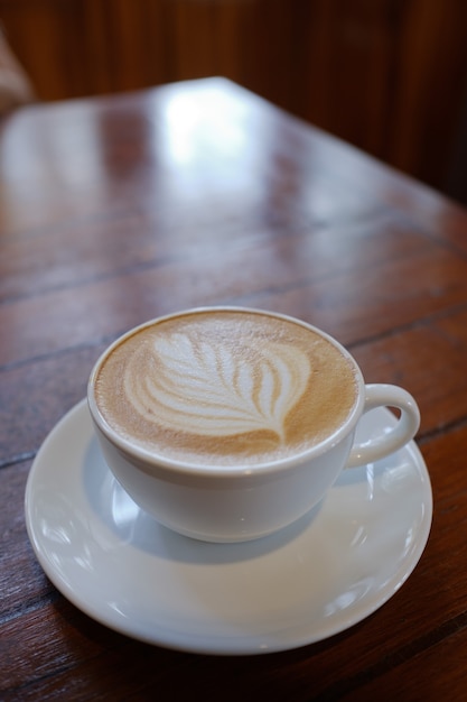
What's the straight distance from the white ceramic coffee cup seen at 249,485 over to point 234,342? [centimetres] No need to be exact.
roughly 8 centimeters
How far off is the coffee seen at 225,387 from the white saucer seen at 224,575? [centimetres] No need to be exact.
roughly 7 centimeters
Need depth of the cup rim seen at 222,469 from the camera. [centimetres] No need to be exact.
roughly 34 centimeters
need distance point 86,473 to the cup rim seen at 222,469
[centimetres] No need to be exact.
roughly 9 centimeters
